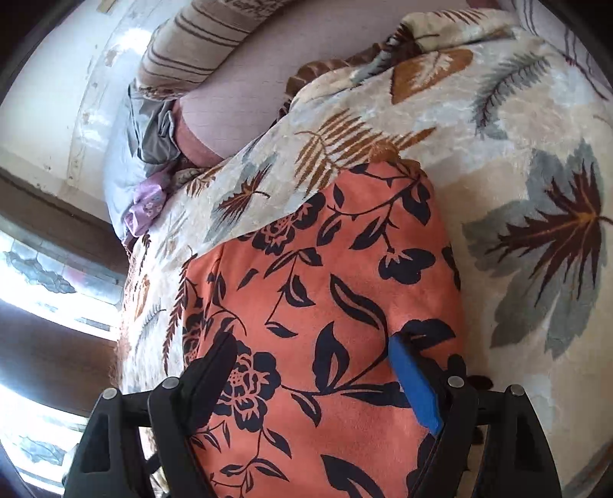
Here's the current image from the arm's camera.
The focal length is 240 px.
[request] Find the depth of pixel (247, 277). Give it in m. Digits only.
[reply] 0.175
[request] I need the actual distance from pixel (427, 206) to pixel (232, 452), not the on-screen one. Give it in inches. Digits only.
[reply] 8.6
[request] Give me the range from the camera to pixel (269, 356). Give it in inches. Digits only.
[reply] 5.6
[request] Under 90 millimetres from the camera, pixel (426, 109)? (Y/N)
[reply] N
